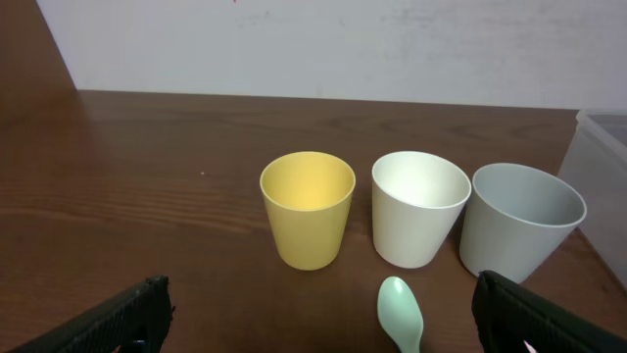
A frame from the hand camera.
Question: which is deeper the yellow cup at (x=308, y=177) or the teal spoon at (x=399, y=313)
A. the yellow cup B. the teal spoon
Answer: A.

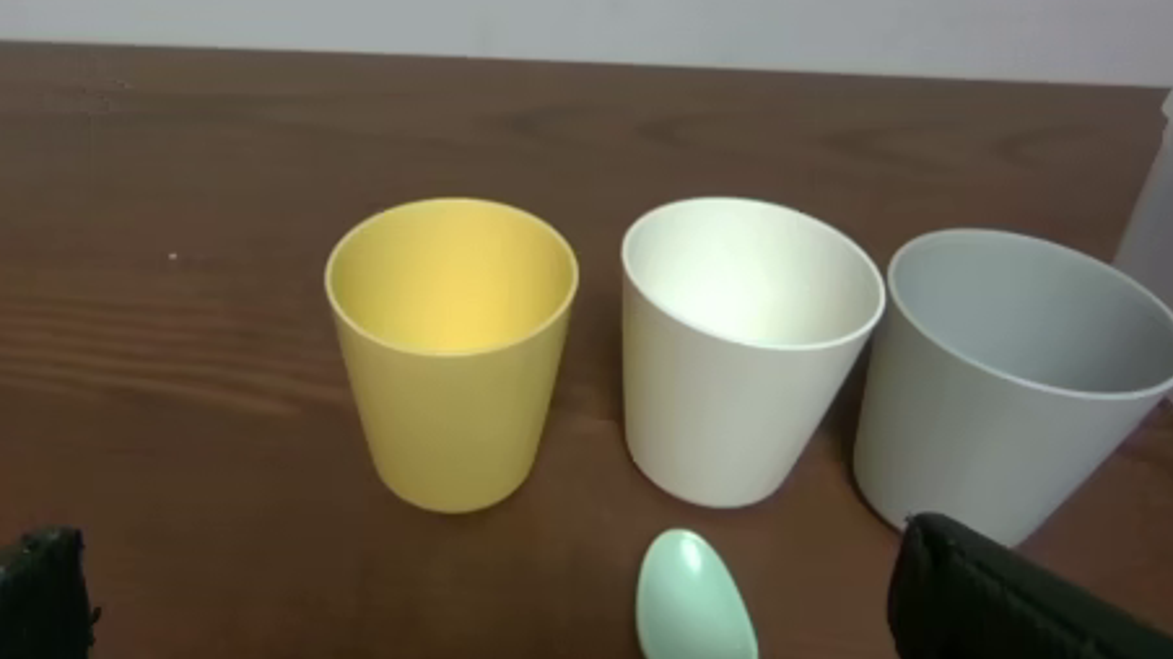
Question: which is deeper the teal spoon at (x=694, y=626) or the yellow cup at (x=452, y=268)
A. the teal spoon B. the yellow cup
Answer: B.

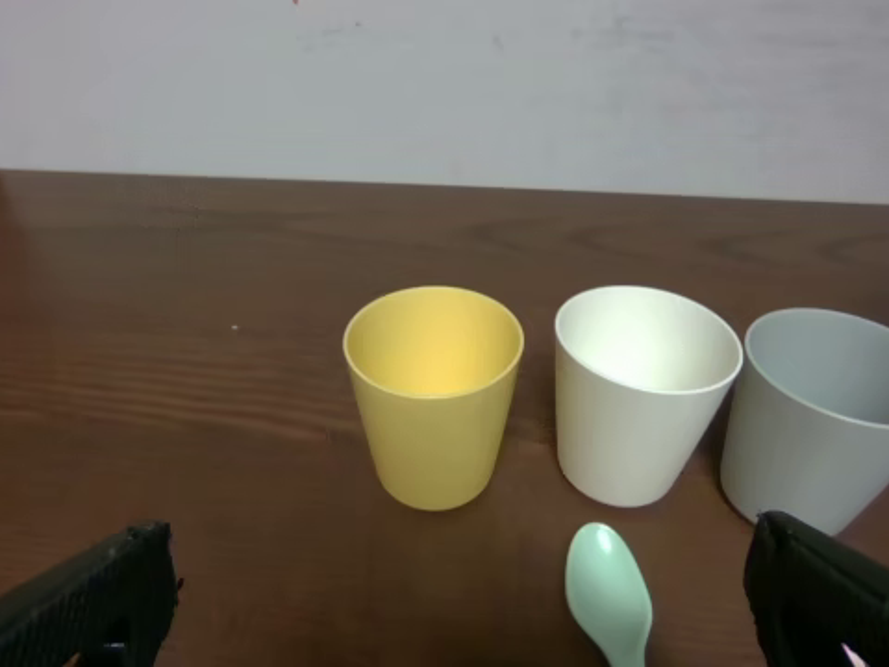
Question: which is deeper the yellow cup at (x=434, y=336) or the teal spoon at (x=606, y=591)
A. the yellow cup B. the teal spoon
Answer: A.

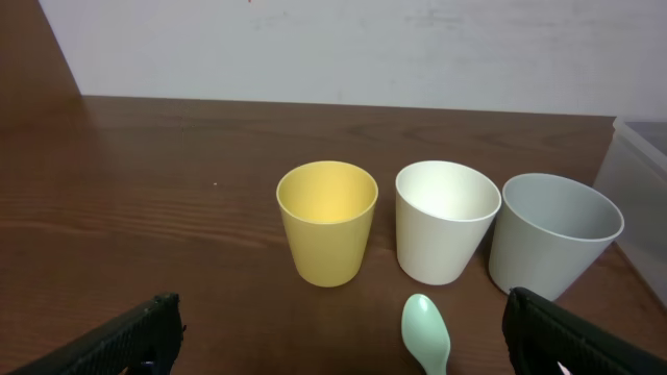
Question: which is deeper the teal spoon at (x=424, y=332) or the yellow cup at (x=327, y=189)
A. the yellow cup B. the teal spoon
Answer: A.

